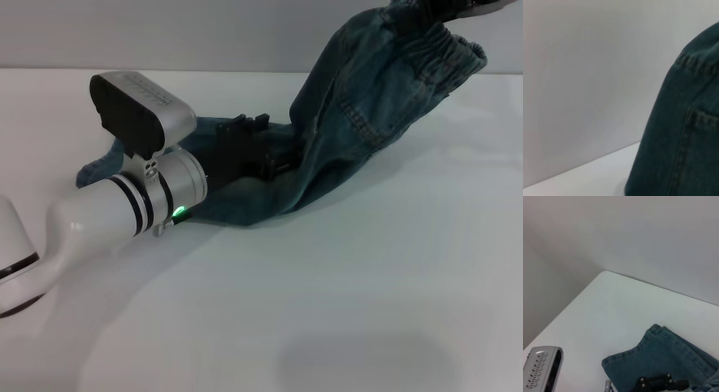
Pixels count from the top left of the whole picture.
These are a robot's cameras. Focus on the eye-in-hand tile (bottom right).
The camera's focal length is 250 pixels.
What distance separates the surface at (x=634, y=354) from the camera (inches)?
About 22.8 inches.
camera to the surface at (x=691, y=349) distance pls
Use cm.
About 50.0 centimetres.
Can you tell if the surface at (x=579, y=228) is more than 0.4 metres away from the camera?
Yes.
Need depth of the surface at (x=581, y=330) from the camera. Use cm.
About 75.6 centimetres.
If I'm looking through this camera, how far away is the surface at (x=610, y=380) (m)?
About 0.556 metres.
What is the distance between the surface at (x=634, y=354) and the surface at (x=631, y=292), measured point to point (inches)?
About 9.0 inches.
